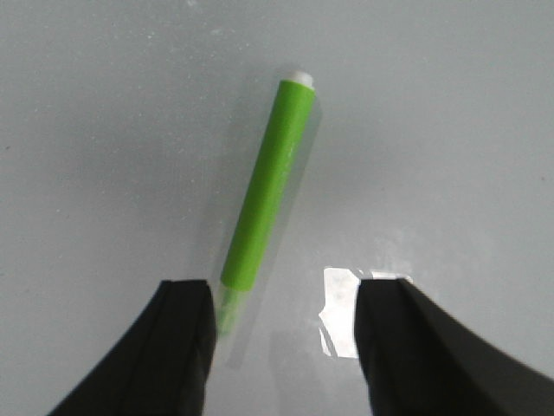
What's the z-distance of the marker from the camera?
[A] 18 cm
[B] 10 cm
[A]

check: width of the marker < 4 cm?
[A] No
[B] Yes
[B]

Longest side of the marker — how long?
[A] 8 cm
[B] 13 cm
[B]

